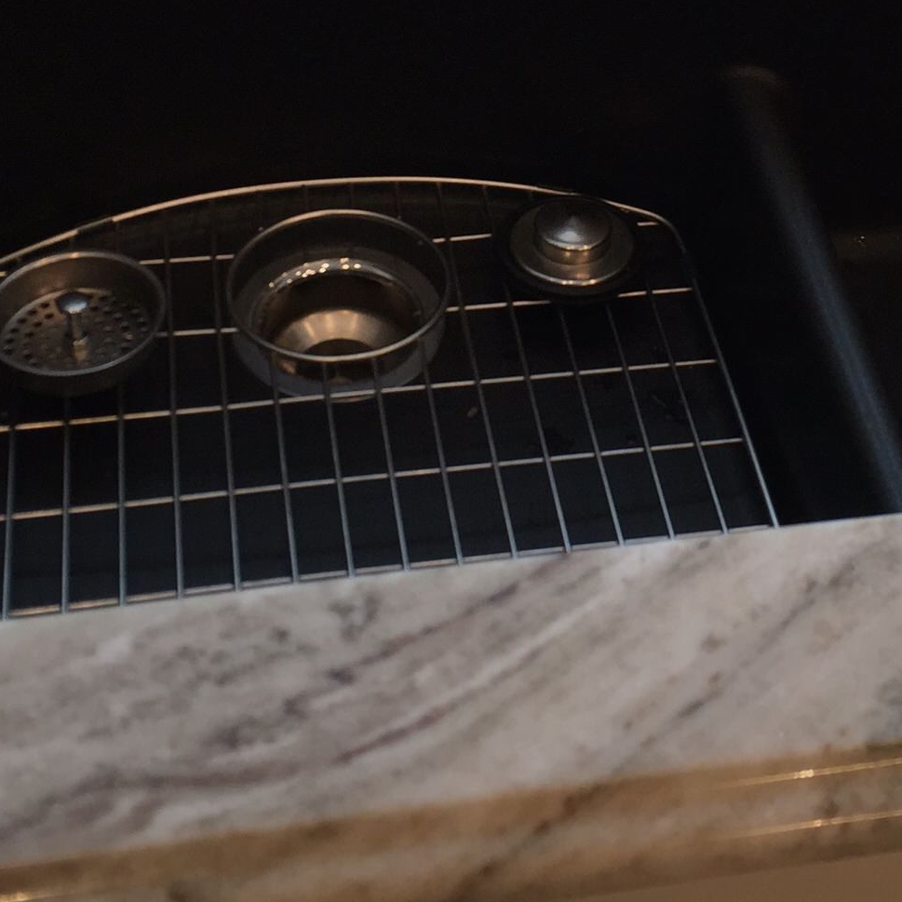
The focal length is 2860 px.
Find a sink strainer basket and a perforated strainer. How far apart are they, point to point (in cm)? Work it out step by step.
Sink strainer basket: at (337, 300), depth ≈ 138.4 cm
Perforated strainer: at (72, 321), depth ≈ 134.8 cm
Difference in the image plane ≈ 12.2 cm
Depth difference = 138.4 - 134.8 = 3.6 cm
Total distance = sqrt(difference in the image plane^2 + depth difference^2) = sqrt(12.2^2 + 3.6^2) = 12.7 cm
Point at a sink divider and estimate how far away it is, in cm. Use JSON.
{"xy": [818, 283], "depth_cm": 129.7}
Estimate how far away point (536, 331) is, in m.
1.37
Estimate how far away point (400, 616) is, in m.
1.01
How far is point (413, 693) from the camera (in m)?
0.99
